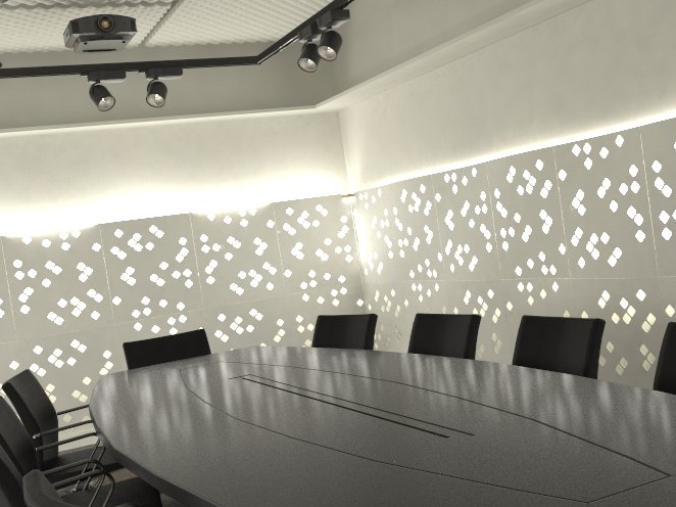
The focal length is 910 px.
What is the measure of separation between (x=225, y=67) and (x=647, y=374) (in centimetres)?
370

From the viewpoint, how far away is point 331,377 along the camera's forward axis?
10.1 ft

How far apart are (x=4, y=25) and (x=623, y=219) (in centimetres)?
338

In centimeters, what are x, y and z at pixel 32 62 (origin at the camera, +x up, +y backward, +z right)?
(122, -585, -195)

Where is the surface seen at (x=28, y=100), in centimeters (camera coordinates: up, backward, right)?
(97, -583, -197)

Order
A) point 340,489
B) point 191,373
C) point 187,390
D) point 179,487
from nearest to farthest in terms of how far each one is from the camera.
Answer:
point 340,489 → point 179,487 → point 187,390 → point 191,373

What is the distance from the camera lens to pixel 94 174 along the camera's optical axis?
598 cm

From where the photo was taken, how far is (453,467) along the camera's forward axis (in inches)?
69.4

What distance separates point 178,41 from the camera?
5.86 metres

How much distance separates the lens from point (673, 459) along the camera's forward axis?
5.27 ft

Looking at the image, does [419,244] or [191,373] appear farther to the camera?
[419,244]

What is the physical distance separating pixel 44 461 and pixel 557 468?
8.12ft

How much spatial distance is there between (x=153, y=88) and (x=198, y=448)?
260 centimetres

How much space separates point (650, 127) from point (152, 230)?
11.5ft

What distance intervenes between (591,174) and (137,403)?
232 cm

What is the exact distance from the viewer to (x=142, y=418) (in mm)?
2820

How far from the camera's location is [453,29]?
17.0 ft

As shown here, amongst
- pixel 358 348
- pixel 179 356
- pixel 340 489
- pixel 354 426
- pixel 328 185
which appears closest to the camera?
pixel 340 489

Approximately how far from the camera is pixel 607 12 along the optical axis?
4.03 metres

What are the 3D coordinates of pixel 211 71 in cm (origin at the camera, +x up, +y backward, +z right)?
(127, -633, -88)

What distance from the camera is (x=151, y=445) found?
2398 mm

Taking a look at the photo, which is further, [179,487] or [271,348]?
[271,348]
